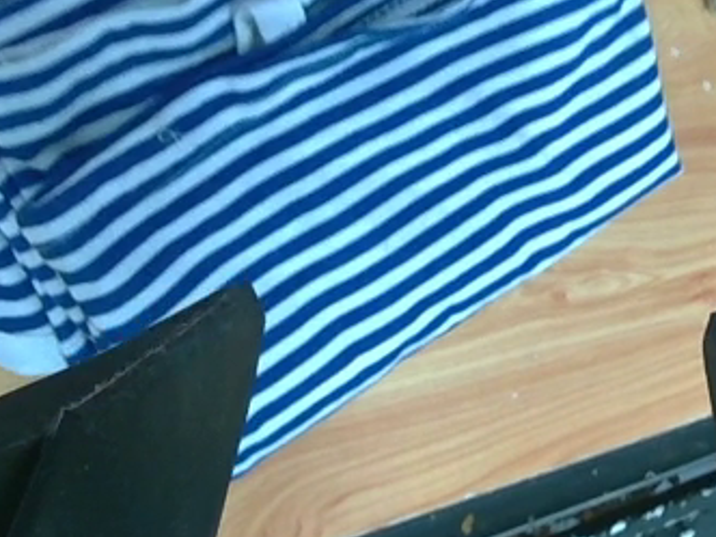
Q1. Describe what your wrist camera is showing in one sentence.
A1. A blue and white striped piece of fabric lies partly folded on a light wood-grain surface, with dark gripper parts at the left and right edges and a dark strip along the bottom right.

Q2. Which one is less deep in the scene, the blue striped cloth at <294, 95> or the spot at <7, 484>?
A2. Looks like the spot at <7, 484>.

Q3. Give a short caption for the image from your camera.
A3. Striped fabric on a wood-grain surface

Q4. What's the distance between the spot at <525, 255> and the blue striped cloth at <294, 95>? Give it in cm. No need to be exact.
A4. Somewhere around 9 cm.

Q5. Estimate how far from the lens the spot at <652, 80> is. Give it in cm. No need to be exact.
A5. Estimated at 27 cm.

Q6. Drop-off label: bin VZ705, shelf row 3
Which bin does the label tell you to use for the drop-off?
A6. Bin VZ705

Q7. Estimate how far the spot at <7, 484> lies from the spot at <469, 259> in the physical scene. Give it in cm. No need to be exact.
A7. ~21 cm

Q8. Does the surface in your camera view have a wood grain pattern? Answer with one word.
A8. Yes

